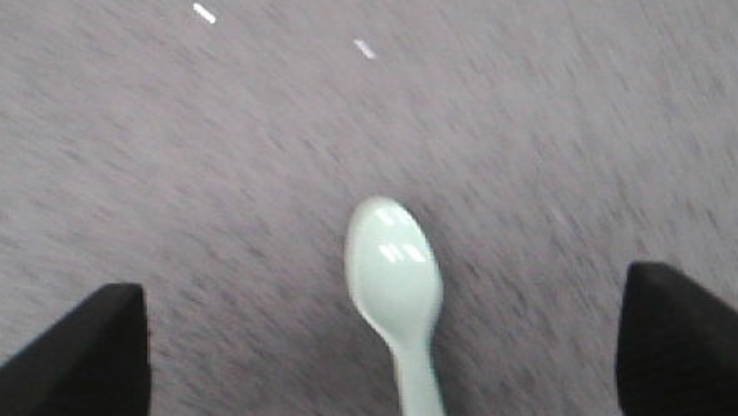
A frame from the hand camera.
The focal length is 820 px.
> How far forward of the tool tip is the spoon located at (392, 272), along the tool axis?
16.6cm.
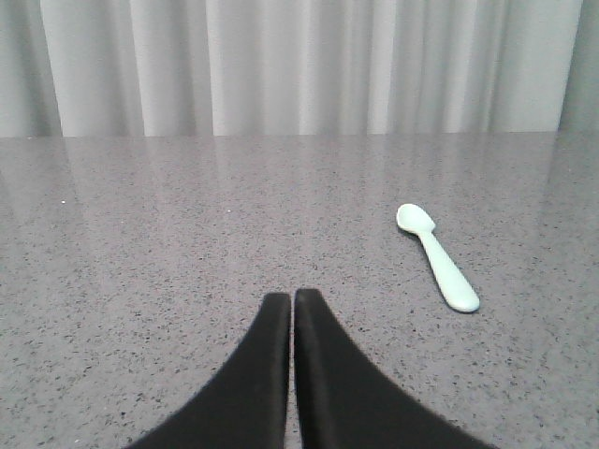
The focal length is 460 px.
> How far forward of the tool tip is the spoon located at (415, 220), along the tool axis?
28.8cm.
